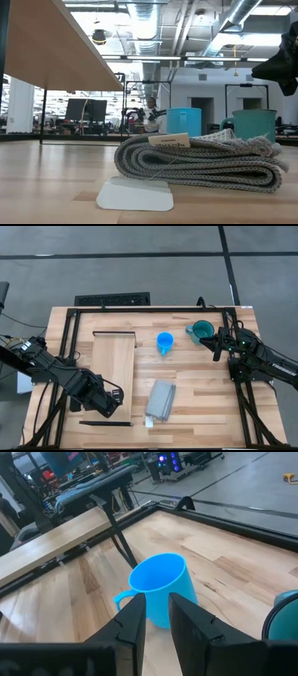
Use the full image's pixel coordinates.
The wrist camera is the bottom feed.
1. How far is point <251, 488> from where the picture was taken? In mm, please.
2690 mm.
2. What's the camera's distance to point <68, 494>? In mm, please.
1113 mm.
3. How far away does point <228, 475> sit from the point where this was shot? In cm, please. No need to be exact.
346 cm.
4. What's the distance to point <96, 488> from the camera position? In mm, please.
1018 mm.
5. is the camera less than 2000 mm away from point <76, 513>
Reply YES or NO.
YES.
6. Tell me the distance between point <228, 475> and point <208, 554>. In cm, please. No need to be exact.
357 cm.
